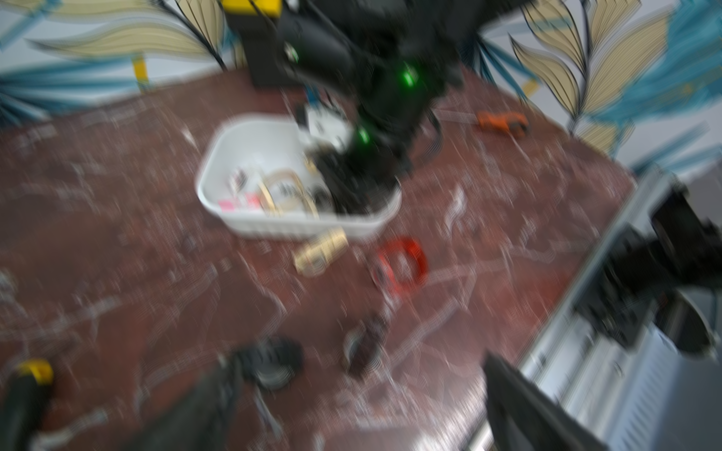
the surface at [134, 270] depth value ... 11.9 in
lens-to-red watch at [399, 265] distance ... 13.5 in
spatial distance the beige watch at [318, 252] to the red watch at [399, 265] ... 4.4 in
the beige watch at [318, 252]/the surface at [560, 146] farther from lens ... The surface at [560, 146]
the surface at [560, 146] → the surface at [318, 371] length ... 23.5 in
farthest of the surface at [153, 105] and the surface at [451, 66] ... The surface at [153, 105]
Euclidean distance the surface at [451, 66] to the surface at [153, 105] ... 20.6 in
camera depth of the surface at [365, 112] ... 8.7 in
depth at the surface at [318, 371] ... 10.6 in
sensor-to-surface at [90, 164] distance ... 14.7 in
